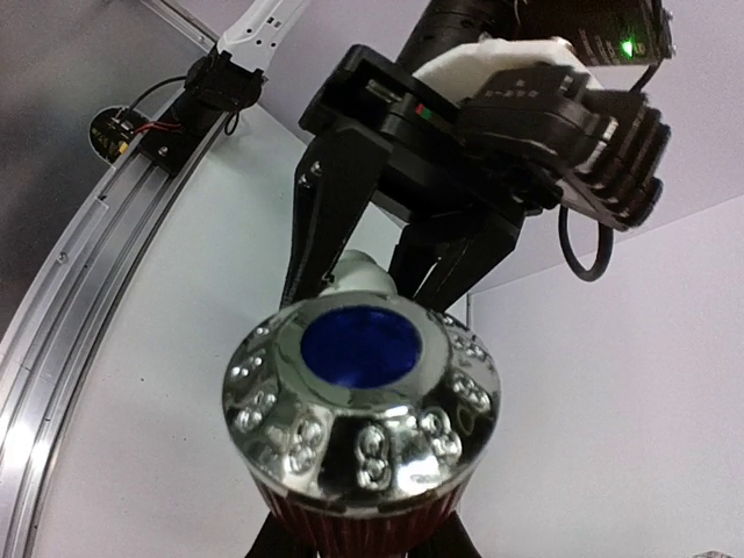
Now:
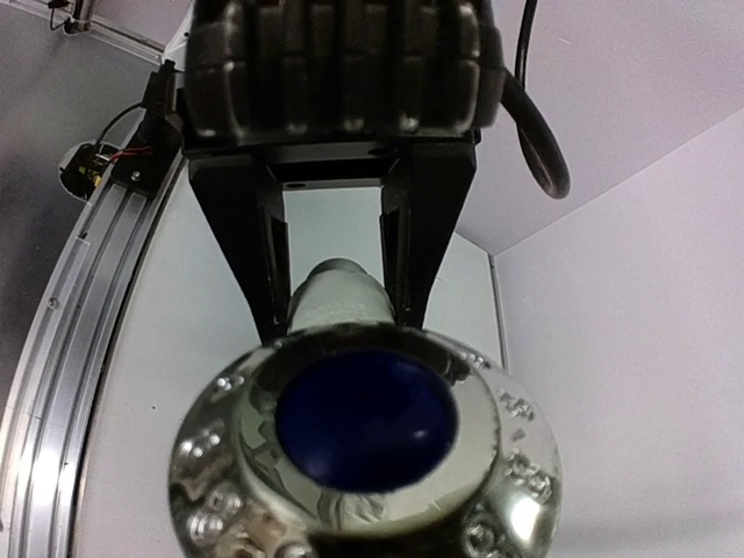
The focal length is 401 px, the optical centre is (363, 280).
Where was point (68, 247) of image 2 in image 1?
[86, 204]
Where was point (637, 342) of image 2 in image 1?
[596, 396]
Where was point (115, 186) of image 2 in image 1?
[141, 156]
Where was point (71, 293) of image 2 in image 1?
[81, 252]
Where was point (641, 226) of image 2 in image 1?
[617, 290]
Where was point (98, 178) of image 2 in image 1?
[123, 144]
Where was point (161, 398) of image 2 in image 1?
[150, 371]
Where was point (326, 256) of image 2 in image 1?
hidden
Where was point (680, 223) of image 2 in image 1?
[655, 294]
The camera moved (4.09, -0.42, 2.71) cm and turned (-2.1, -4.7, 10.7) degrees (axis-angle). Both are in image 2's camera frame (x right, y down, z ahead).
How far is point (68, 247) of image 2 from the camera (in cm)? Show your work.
Match in image 1: (86, 204)
Lens distortion: too large to triangulate
Depth ≈ 37.3 cm
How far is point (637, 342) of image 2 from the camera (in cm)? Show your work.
Match in image 1: (596, 396)
Lens distortion: too large to triangulate
Depth ≈ 62.4 cm
